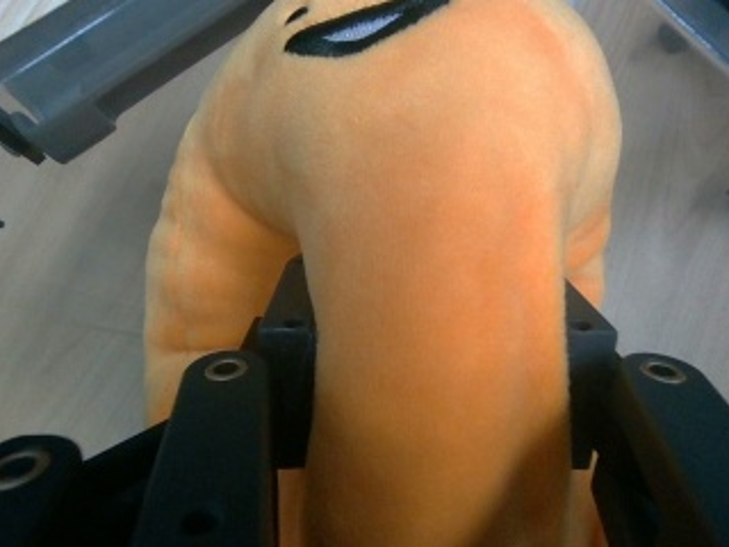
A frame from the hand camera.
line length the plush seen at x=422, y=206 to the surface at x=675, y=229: 0.198 metres
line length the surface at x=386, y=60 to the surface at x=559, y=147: 0.029 metres
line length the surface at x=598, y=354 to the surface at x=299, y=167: 0.054 metres
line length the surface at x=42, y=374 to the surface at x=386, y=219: 0.215 metres
